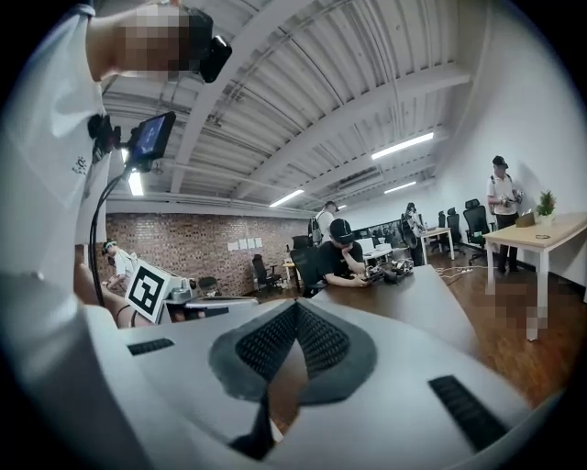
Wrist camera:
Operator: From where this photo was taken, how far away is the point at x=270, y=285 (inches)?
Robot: 159.1 inches
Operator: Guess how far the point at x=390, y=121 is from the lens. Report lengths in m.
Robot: 1.860 metres
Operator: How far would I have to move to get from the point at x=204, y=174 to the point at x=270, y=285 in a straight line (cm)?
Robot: 348.9 centimetres
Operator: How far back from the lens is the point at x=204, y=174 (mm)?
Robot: 2627 millimetres
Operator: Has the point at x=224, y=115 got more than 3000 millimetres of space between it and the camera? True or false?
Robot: False
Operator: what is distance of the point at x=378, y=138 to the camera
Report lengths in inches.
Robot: 92.7 inches
